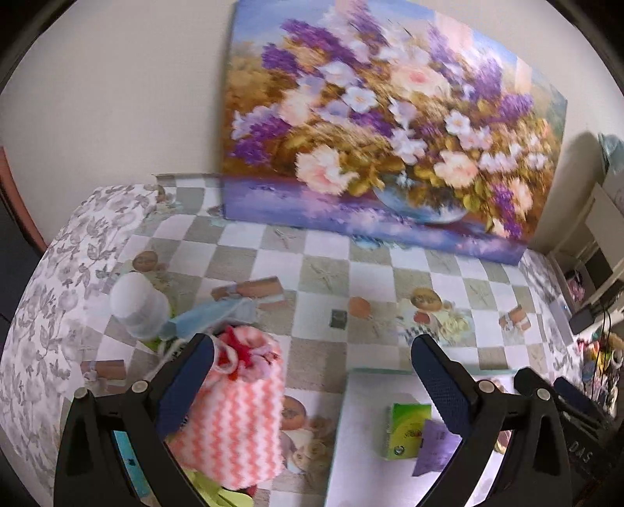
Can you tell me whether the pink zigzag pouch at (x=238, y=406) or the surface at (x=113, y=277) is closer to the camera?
The pink zigzag pouch at (x=238, y=406).
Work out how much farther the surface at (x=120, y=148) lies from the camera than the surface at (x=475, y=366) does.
About 122 mm.
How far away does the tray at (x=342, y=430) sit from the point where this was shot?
About 209 mm.
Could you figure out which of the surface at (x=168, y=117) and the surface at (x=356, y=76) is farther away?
The surface at (x=168, y=117).
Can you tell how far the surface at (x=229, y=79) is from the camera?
About 243 mm.
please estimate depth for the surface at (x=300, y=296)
About 307 mm.
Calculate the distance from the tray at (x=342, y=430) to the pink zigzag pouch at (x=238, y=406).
About 111 mm.
